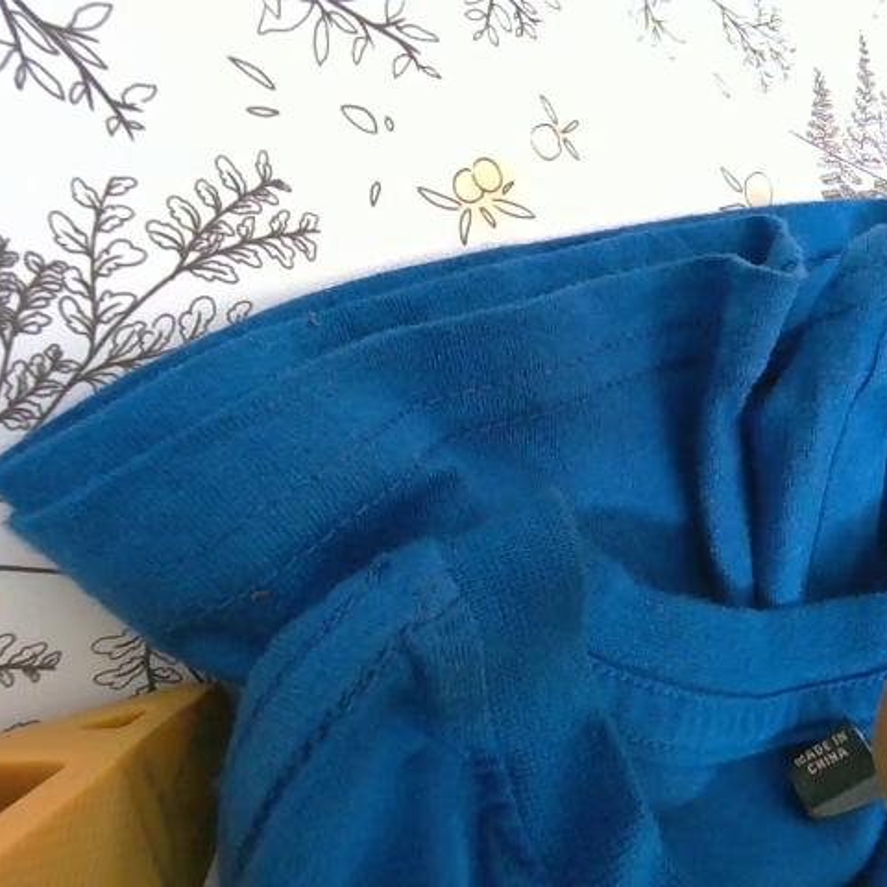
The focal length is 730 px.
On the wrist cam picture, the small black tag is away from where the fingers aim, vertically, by four centimetres down.
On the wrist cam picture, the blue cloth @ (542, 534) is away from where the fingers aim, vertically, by two centimetres up.
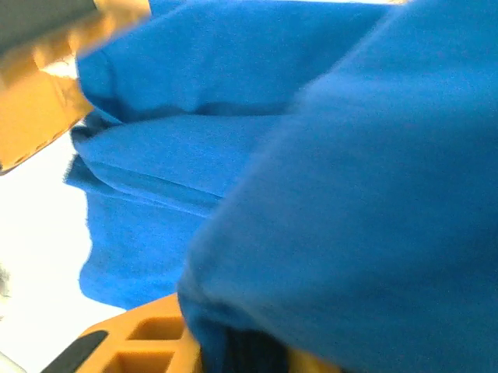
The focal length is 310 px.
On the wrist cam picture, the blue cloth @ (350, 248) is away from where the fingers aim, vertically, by four centimetres up.
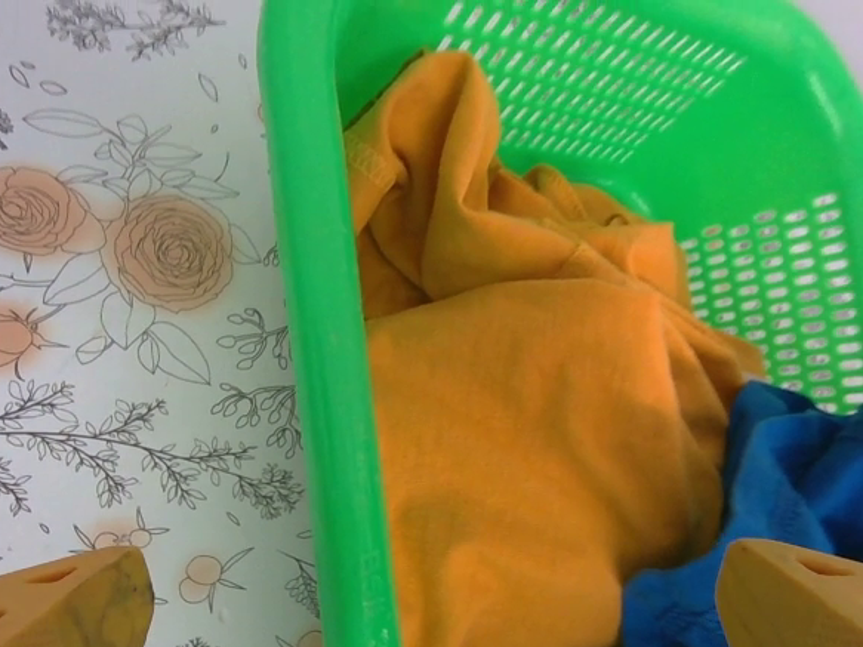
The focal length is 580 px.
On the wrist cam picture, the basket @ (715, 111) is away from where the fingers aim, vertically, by six centimetres up.
